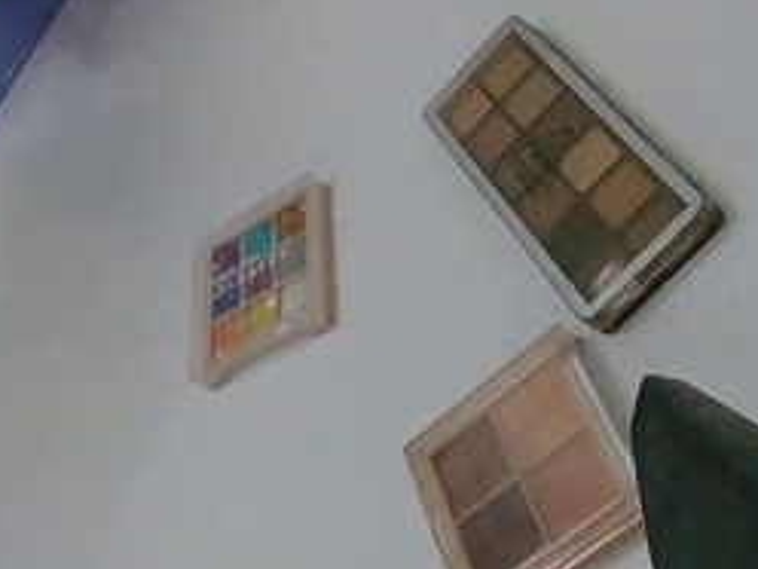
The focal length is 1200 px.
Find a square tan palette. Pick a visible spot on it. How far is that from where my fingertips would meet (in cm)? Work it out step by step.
Where the fingertips would meet: at (285, 406), depth ≈ 14.9 cm
Square tan palette: at (527, 487), depth ≈ 35.3 cm
Ahead = object depth - fingertip depth = 35.3 - 14.9 = 20.4 cm
Right of the fingertips ≈ 6.3 cm
Down from the fingertips ≈ 5.0 cm
Total distance = √(ahead² + right² + down²) = √(20.4² + 6.3² + 5.0²) = 21.9 cm
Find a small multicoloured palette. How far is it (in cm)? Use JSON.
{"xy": [267, 261], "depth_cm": 49.5}
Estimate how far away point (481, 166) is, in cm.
42.5
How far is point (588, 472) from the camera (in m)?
0.340
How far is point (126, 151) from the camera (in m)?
0.633
